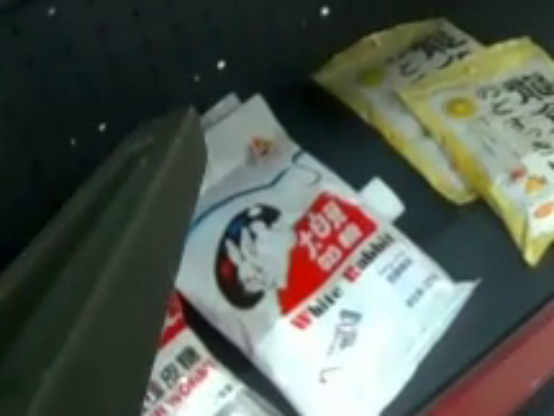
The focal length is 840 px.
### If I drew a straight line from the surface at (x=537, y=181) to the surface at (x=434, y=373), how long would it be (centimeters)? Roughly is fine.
15 centimeters

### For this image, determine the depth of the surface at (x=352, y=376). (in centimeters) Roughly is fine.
50 centimeters

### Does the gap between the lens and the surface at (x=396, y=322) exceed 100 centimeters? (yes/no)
no

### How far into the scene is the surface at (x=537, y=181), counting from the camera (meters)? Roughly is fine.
0.56 meters

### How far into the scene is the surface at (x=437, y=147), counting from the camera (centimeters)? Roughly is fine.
61 centimeters

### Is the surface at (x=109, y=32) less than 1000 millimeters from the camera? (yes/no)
yes

